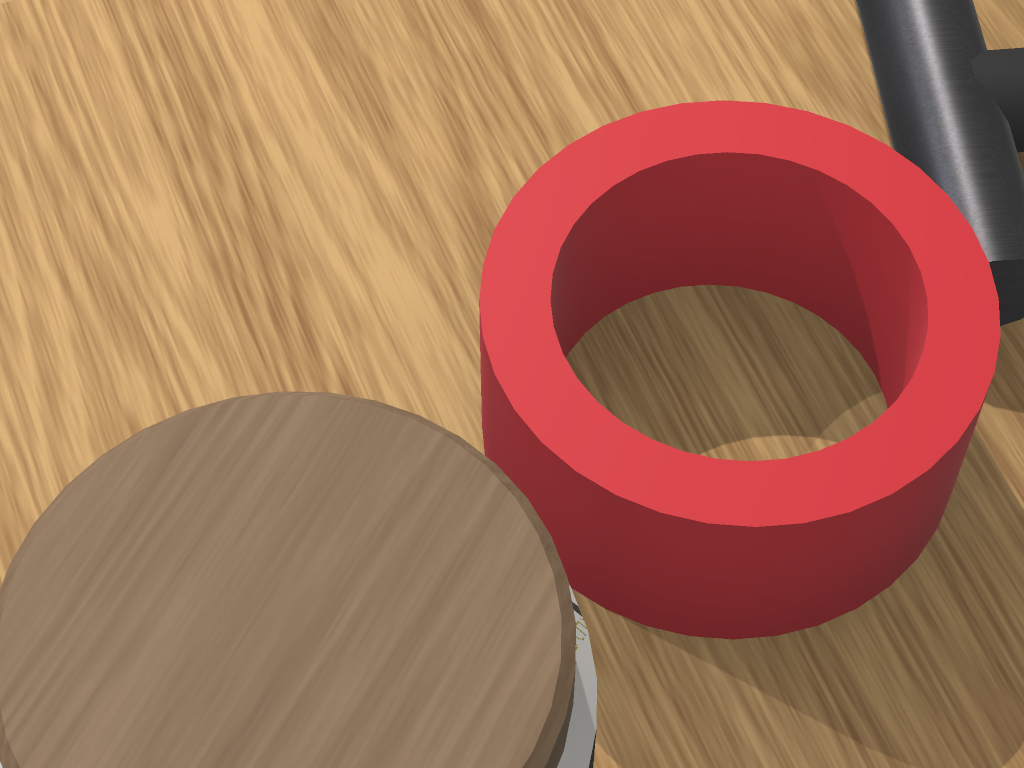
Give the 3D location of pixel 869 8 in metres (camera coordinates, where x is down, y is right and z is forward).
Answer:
(-0.091, 0.087, 0.504)

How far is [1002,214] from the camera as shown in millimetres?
458

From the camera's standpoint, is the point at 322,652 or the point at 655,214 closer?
the point at 322,652

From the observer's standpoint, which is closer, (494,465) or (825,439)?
(494,465)

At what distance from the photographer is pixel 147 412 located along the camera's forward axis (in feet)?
1.514

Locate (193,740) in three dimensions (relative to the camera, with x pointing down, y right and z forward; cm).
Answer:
(4.6, -4.1, 27.0)

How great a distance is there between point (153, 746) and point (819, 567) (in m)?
0.176

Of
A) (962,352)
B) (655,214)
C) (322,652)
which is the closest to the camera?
(322,652)

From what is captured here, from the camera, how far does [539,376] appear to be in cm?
40.9

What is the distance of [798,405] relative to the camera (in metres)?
0.463

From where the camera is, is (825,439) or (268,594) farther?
(825,439)

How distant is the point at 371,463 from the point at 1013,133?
0.245 metres

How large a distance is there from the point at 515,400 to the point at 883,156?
99 mm

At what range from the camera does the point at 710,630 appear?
1.407 ft

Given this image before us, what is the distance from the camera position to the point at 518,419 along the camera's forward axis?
406 millimetres

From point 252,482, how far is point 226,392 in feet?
0.576

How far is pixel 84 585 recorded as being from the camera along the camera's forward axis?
282 mm

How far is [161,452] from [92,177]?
0.218 metres

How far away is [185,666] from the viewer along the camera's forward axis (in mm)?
276

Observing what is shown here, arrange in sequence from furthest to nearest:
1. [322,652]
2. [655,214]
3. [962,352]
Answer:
[655,214] → [962,352] → [322,652]

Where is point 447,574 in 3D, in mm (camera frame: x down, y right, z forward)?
(26, -9, 283)

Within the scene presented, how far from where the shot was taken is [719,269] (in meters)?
0.475

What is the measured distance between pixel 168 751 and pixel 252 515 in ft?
0.118
